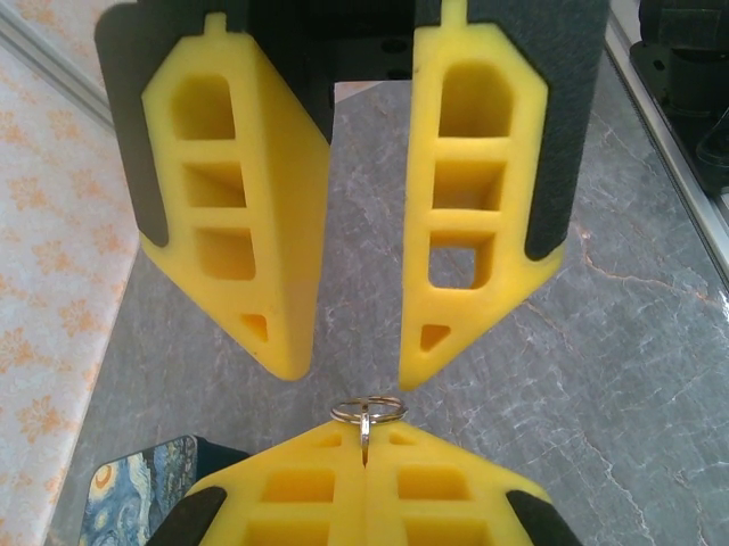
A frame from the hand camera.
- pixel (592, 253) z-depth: 37.5 cm.
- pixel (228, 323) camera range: 8.4 cm.
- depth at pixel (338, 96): 67.2 cm.
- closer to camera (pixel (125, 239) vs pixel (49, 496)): Pixel (49, 496).
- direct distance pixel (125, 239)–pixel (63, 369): 24.0 cm.
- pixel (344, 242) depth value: 51.7 cm.
